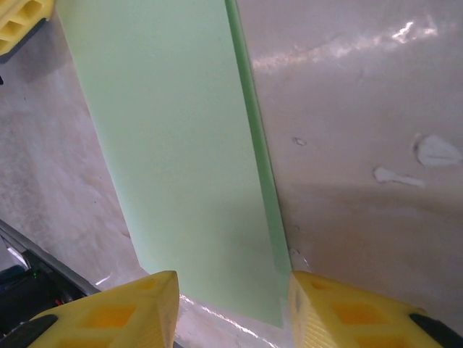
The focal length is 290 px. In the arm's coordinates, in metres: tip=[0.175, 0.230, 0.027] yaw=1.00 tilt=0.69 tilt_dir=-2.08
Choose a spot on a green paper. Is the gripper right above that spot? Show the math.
Green paper: pixel (161, 77)
Spot straight below the gripper: (264, 254)
Gap right in the image ≈ -0.048 m
Gap up in the image ≈ 0.058 m
Image right, in the arm's axes = (cos(yaw), sin(yaw)) = (cos(1.00), sin(1.00)) = (0.540, 0.841)
Image up, in the arm's axes = (-sin(yaw), cos(yaw)) = (-0.841, 0.540)
Move = gap right × image right + gap up × image up = -0.048 × (0.540, 0.841) + 0.058 × (-0.841, 0.540) = (-0.075, -0.009) m
New position = tip + move = (0.175, 0.230) + (-0.075, -0.009) = (0.100, 0.221) m
Distance to move = √((-0.075)² + (-0.009)²) = 0.076 m
Lined up (within 0.02 m)? 0.076 ≥ 0.02, so no
